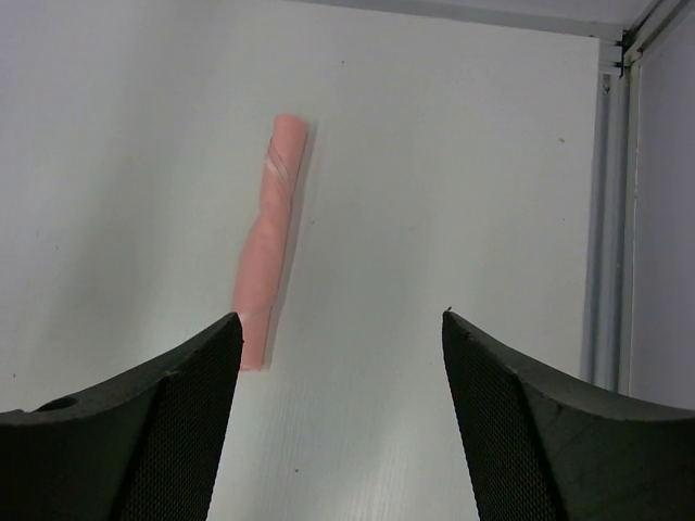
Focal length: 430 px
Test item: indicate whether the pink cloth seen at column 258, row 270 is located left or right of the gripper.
From what I can see, left.

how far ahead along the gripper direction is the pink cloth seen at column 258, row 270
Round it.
About 18 cm along the axis.

